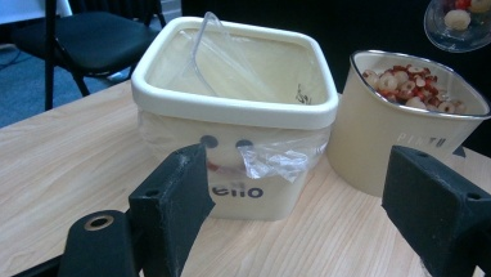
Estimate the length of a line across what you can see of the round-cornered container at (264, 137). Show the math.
Physical size ≈ 14.2 cm
Edge pixels: (140, 108), (328, 134)
Apparent size = √((328 - 140)² + (134 - 108)²) = 190 px
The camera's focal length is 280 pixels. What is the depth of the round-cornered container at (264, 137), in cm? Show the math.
Distance from the camera = focal length × physical size / apparent size = 280 × 14.2 / 190 = 20.9 cm
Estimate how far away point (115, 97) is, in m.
0.421
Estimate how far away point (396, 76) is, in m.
0.311
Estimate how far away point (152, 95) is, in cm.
18.9
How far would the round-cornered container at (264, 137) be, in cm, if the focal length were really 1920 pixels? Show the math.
Distance from the camera = focal length × physical size / apparent size = 1920 × 14.2 / 190 = 143.5 cm
